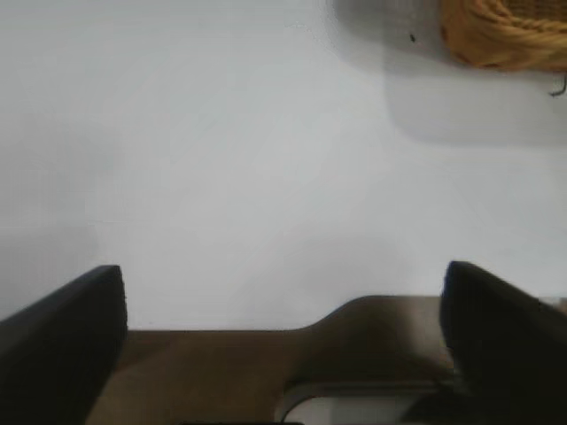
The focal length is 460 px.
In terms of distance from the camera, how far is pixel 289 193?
0.33m

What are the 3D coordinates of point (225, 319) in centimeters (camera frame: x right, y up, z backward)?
(-4.2, -7.9, -30.5)

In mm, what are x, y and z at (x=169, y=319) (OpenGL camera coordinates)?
(-78, -78, -302)

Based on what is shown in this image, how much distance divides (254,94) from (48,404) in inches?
10.98

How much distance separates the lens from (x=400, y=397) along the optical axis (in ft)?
1.01

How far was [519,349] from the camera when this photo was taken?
90mm

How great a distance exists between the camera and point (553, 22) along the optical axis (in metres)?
0.27

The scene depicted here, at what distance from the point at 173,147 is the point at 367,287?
0.17 meters

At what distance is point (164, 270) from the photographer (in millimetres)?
307

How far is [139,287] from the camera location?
0.996ft

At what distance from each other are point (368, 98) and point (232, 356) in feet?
0.69

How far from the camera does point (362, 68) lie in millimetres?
353

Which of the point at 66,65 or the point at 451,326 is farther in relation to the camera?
the point at 66,65

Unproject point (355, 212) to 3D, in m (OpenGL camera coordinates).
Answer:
(0.048, -0.008, -0.329)

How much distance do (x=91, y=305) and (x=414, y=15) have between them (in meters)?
0.34

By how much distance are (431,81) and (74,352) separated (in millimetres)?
326

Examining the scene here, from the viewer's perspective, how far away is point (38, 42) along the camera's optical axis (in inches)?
13.04

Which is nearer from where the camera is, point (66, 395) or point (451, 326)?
point (66, 395)

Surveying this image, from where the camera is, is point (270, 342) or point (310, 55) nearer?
point (270, 342)

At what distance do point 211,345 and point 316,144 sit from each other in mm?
158

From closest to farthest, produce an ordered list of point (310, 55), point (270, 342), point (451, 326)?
point (451, 326) → point (270, 342) → point (310, 55)

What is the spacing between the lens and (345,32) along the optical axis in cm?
35.8

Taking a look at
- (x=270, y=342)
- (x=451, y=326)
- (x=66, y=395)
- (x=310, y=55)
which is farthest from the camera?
(x=310, y=55)
